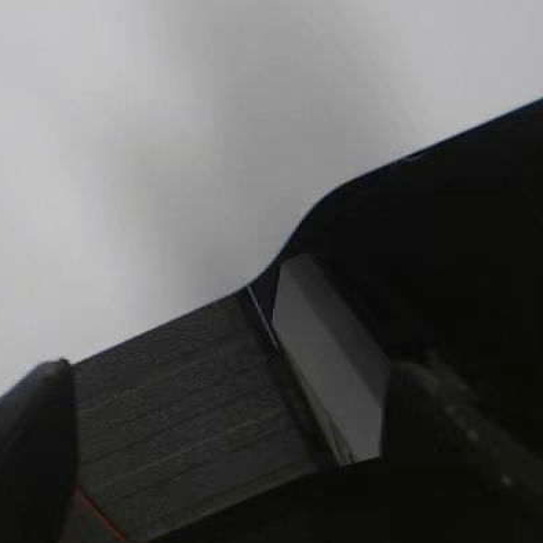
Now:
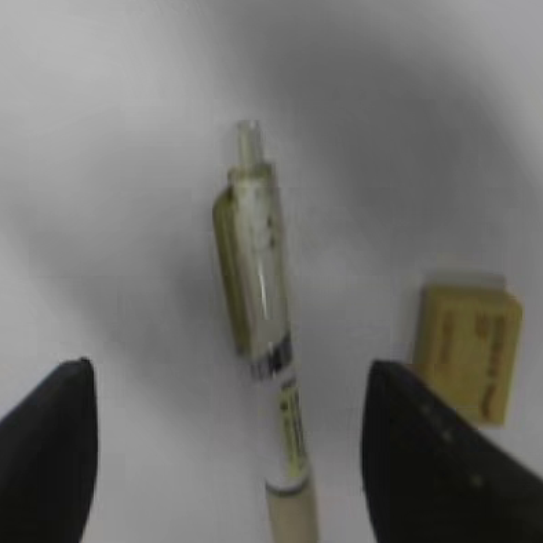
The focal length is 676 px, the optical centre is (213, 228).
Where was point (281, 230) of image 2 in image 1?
out of view
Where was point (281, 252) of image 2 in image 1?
out of view
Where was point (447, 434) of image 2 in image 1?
on the gripper
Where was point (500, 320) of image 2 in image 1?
out of view
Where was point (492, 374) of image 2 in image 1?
out of view
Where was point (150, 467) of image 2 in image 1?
out of view
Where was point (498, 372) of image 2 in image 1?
out of view
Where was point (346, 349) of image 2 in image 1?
out of view
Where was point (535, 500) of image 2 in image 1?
on the gripper
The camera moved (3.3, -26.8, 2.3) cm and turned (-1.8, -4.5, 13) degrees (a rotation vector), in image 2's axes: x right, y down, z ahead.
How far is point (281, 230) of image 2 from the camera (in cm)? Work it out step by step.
Same point in image 1: out of view, so can't triangulate
Depth by eye: about 17.2 cm
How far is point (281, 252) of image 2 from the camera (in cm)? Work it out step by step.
Same point in image 1: out of view, so can't triangulate
Depth by eye: about 17.2 cm
